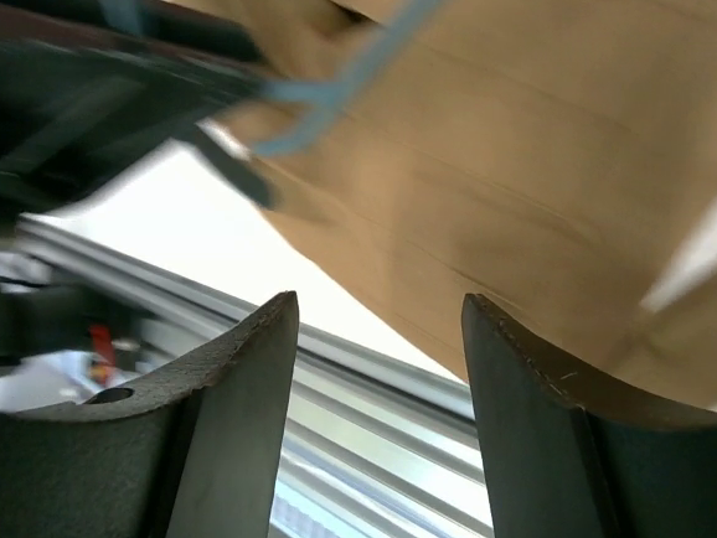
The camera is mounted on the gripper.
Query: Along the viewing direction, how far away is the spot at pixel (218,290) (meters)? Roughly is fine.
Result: 0.39 m
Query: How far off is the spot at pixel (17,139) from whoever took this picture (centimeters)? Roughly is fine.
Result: 14 cm
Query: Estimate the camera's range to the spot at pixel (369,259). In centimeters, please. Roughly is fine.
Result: 28 cm
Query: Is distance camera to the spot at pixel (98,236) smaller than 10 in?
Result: nope
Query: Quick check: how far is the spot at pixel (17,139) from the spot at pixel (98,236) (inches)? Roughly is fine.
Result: 15 in
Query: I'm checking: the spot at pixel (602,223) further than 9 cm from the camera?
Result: yep
